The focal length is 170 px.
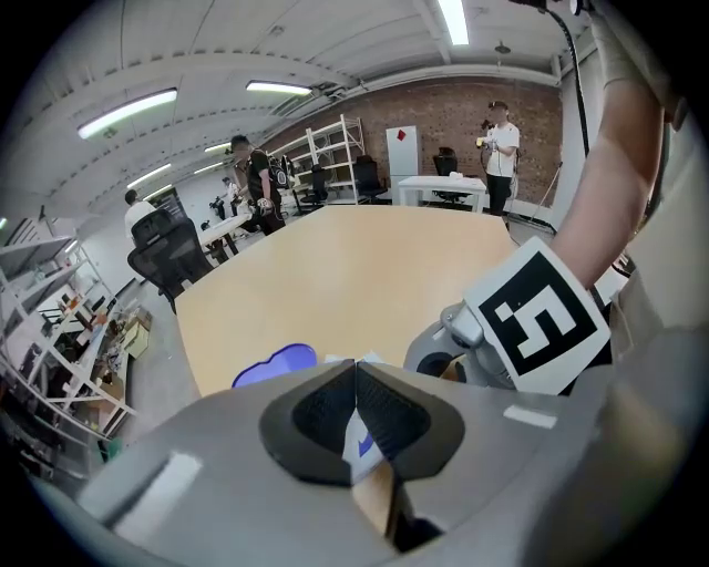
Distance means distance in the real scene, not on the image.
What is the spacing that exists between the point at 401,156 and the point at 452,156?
0.94 m

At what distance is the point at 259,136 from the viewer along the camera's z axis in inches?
160.49

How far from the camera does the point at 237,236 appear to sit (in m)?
3.81

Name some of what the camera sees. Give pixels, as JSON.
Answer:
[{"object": "white wipe", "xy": [360, 449]}]

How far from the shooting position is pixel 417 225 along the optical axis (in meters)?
0.60

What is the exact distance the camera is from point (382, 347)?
0.26 metres

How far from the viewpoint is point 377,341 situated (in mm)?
266

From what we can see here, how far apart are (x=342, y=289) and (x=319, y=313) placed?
0.08 m

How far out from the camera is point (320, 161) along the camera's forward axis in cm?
398.6

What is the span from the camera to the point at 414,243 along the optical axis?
502mm

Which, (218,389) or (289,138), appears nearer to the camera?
(218,389)

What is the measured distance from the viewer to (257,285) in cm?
45.7

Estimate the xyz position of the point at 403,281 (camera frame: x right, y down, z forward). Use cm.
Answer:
(11.4, 0.1, 37.2)

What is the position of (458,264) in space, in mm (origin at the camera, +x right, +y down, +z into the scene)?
(269, -44, 390)

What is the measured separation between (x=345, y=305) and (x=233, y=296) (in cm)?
35.4

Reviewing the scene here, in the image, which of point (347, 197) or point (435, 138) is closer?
point (435, 138)

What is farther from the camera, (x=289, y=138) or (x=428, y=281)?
(x=289, y=138)

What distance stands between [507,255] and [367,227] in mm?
499
